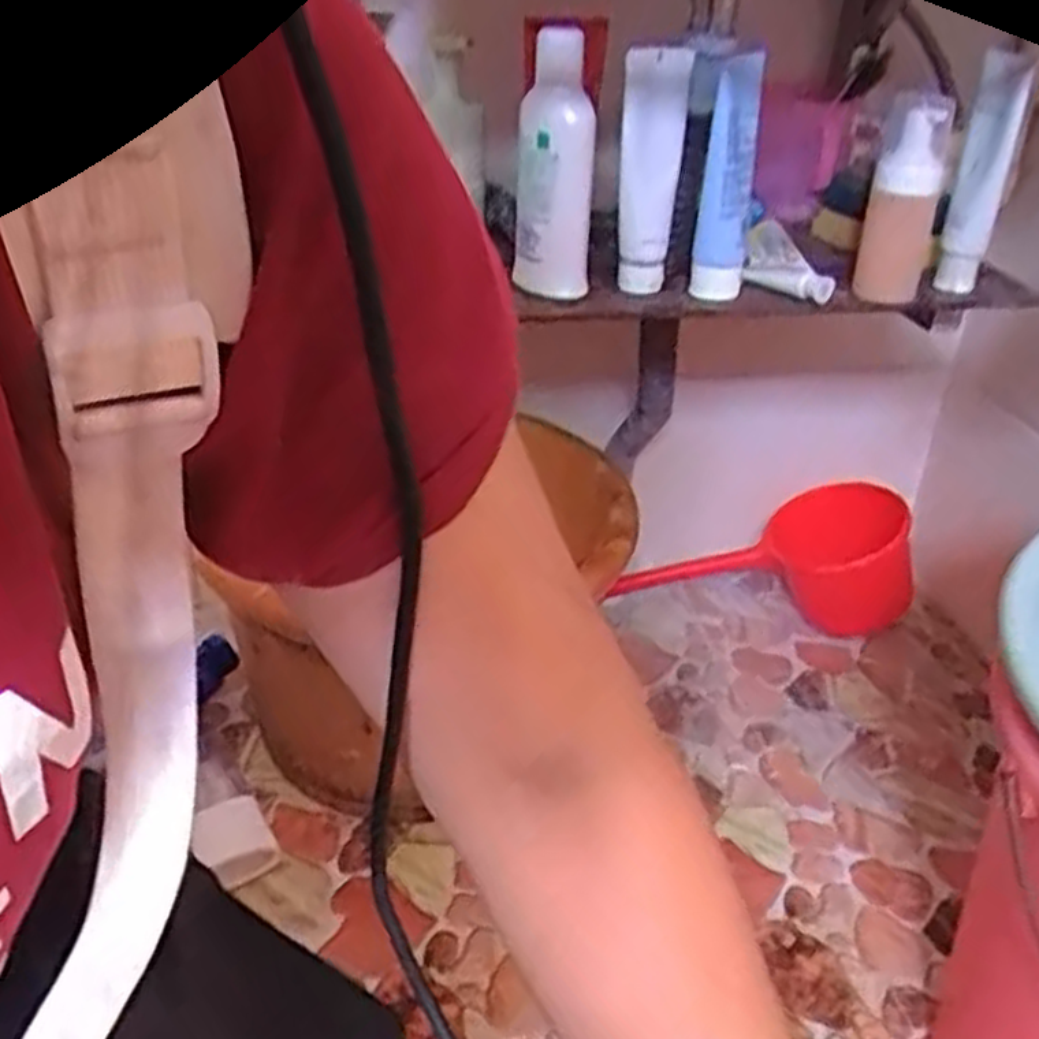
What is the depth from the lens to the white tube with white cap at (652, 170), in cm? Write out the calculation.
Edge pixels: (660, 46), (642, 296)
Physical size across the line of sight: about 17.9 cm
Size in pixels = sqrt((660 - 642)^2 + (296 - 46)^2) = 251 px
Focal length: about 1030 px
Depth = focal length * physical size / size in pixels = 1030 * 17.9 / 251 = 73.5 cm
